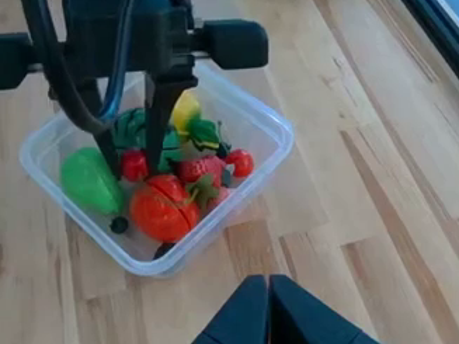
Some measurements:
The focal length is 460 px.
**Question:** The green pear-like fruit at column 89, row 184 is how far from the camera, in cm?
**Answer:** around 37.4 centimetres

**Question:** Can I get the width of the green pear-like fruit at column 89, row 184, in cm?
**Answer:** around 4.1 centimetres

**Question:** How long is the green pear-like fruit at column 89, row 184 at its longest point, in cm?
**Answer:** around 6.0 centimetres

